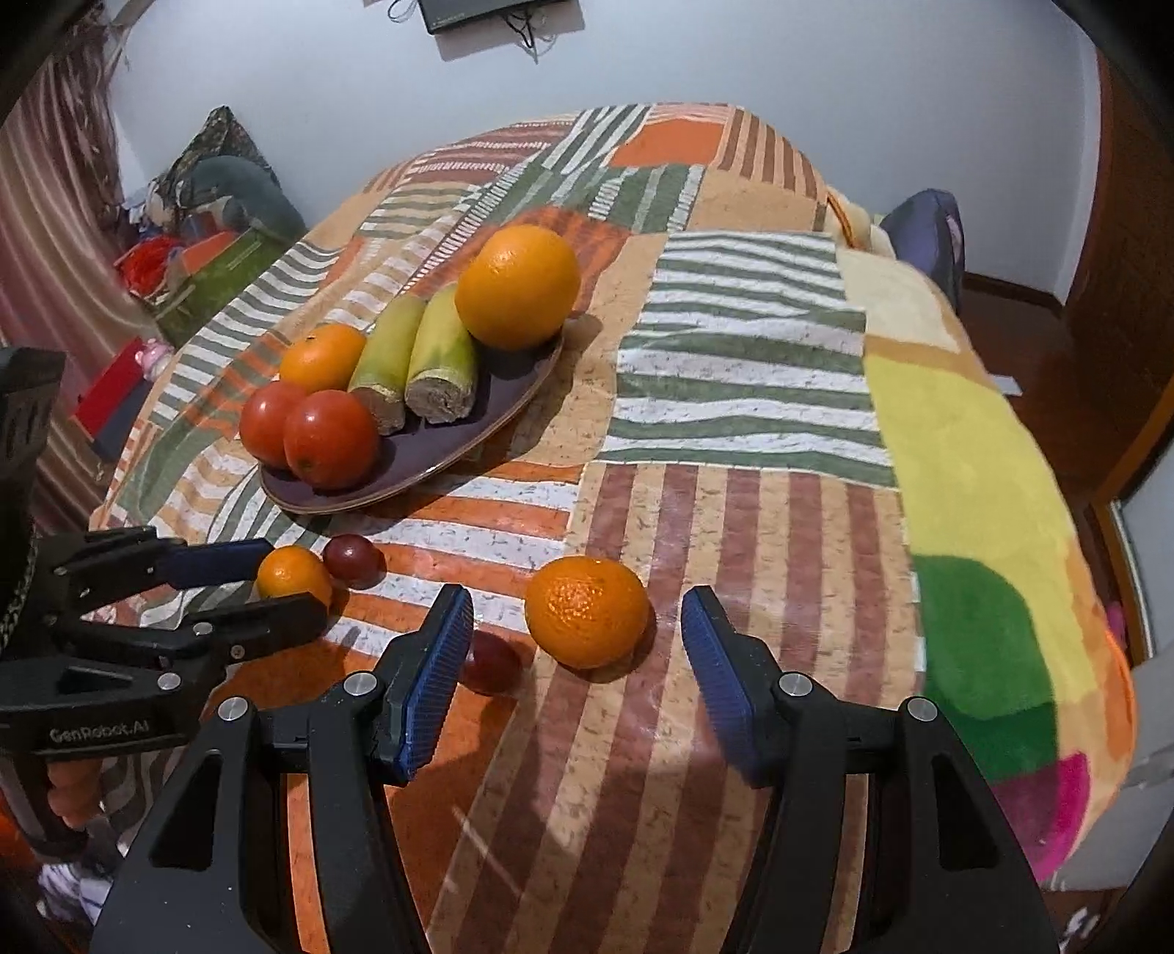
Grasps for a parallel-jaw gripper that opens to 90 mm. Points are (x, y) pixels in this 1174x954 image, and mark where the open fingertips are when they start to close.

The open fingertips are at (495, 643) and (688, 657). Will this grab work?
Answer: No

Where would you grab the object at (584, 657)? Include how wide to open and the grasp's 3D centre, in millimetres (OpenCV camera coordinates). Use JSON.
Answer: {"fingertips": [[511, 664], [674, 574]], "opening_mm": 59, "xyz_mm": [6, 42, 137]}

